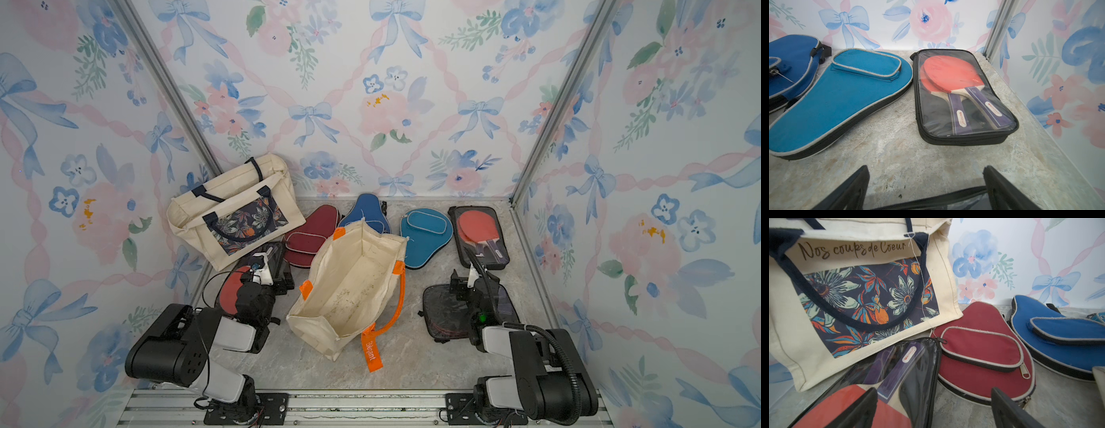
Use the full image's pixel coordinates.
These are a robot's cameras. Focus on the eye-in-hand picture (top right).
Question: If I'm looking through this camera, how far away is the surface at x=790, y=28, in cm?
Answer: 33.5

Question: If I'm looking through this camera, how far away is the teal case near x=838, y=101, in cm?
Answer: 21.3

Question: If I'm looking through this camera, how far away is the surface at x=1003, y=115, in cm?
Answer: 21.3

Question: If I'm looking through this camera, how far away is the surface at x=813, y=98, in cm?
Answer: 21.6

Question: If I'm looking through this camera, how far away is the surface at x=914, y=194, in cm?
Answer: 15.8

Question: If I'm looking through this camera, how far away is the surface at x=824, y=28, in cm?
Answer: 34.5

